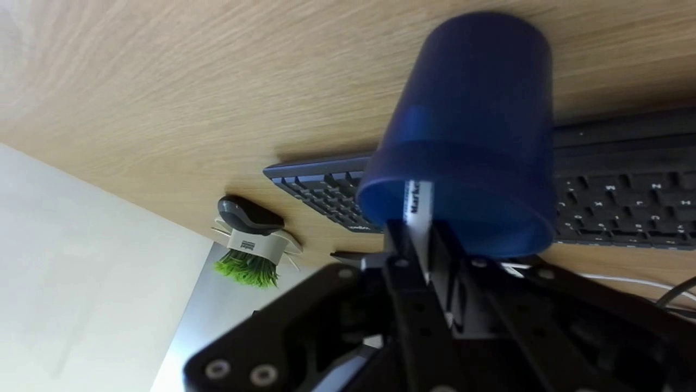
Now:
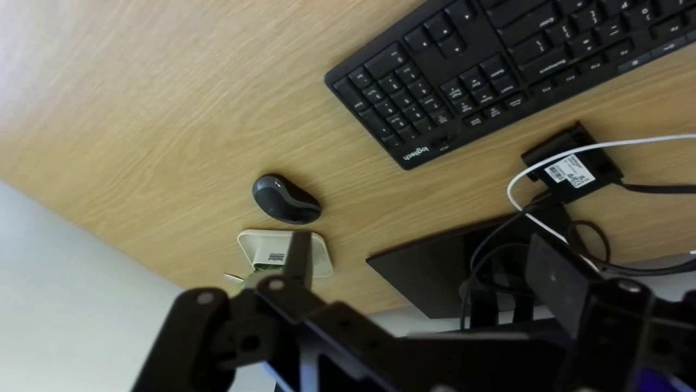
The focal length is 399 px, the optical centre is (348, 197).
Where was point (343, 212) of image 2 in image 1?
[306, 227]
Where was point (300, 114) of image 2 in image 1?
[250, 173]
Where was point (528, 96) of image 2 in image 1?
hidden
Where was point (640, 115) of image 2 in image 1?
[575, 252]
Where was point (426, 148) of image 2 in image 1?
[367, 228]
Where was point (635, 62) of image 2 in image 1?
[560, 242]
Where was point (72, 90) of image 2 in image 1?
[33, 112]
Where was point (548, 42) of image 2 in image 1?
hidden
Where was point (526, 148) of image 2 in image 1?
hidden
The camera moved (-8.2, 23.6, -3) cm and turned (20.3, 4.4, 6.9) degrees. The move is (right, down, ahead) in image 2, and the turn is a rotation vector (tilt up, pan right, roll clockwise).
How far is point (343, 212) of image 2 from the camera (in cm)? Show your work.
In image 1: (306, 227)
Lens distortion: small
Without the rotation = (306, 227) rotated by (-20.3, -4.4, -6.9) degrees = (282, 388)
Disparity in y = 388 - 212 = 176 px
Pixels from centre = 388 - 197 = 191 px
Depth = (focal length * move down - pixels from centre * move ahead) / disparity = (399 * 23.6 - 191 * (-3)) / 176 = (9416.4 - (-573)) / 176 = 9989.4 / 176 = 56.8 cm
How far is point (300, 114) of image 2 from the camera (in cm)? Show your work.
In image 1: (250, 173)
Lens distortion: small
Without the rotation = (250, 173) rotated by (-20.3, -4.4, -6.9) degrees = (217, 334)
Disparity in y = 334 - 114 = 220 px
Pixels from centre = 334 - 197 = 137 px
Depth = (focal length * move down - pixels from centre * move ahead) / disparity = (399 * 23.6 - 137 * (-3)) / 220 = (9416.4 - (-411)) / 220 = 9827.4 / 220 = 44.7 cm
